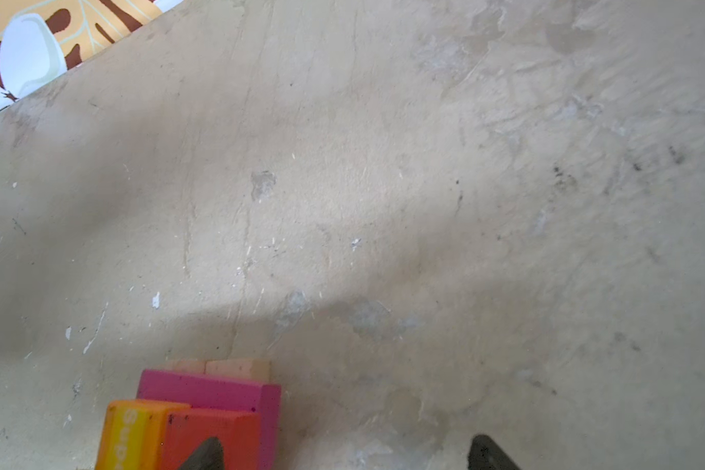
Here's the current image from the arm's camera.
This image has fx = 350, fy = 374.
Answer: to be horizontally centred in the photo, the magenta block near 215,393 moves right.
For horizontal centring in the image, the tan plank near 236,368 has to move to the right.
